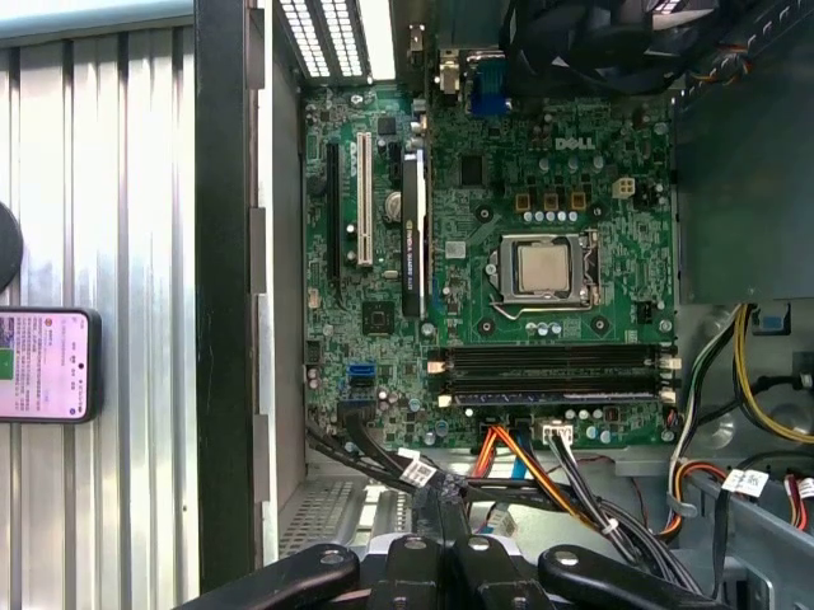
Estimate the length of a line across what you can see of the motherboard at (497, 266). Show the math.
Actual size ≈ 24.6 cm
Edge pixels: (305, 266), (673, 266)
Apparent size = 673 - 305 = 368 px
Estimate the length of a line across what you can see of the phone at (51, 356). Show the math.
Actual size ≈ 7.9 cm
Edge pixels: (51, 308), (51, 422)
Apparent size = 422 - 308 = 114 px
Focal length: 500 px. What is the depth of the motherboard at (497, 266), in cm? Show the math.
Distance = focal length × actual size / apparent size = 500 × 24.6 / 368 = 33.4 cm
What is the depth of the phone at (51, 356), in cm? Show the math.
Distance = focal length × actual size / apparent size = 500 × 7.9 / 114 = 34.6 cm
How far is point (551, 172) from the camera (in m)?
0.335
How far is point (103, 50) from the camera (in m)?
0.361
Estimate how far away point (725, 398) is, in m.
0.339
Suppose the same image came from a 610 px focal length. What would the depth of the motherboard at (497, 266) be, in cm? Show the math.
Distance = focal length × actual size / apparent size = 610 × 24.6 / 368 = 40.8 cm
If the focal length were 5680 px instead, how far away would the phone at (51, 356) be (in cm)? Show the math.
Distance = focal length × actual size / apparent size = 5680 × 7.9 / 114 = 393.6 cm
